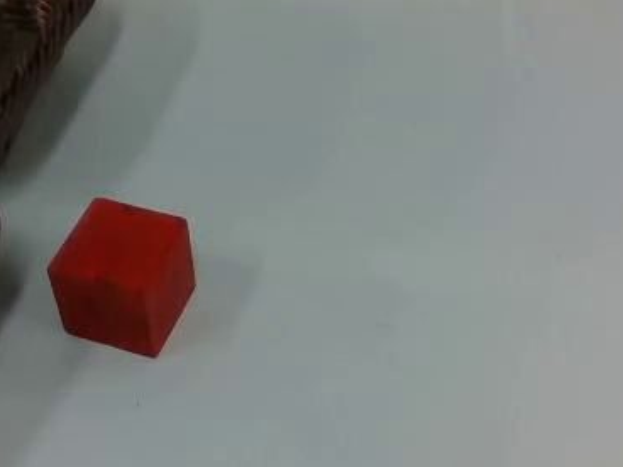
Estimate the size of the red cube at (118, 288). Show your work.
Actual span ≈ 6.6 cm
Edges: (103, 341), (141, 208)
Span in the image = √((141 − 103)² + (341 − 208)²) = 138 px
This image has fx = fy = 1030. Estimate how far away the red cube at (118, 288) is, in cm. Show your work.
Distance from the camera = focal length × actual span ÷ span in the image = 1030 × 6.6 ÷ 138 = 49.3 cm
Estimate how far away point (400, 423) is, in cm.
45.7
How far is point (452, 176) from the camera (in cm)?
55.7
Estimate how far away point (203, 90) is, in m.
0.613
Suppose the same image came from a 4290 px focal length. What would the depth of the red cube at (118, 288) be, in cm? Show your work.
Distance from the camera = focal length × actual span ÷ span in the image = 4290 × 6.6 ÷ 138 = 205.2 cm
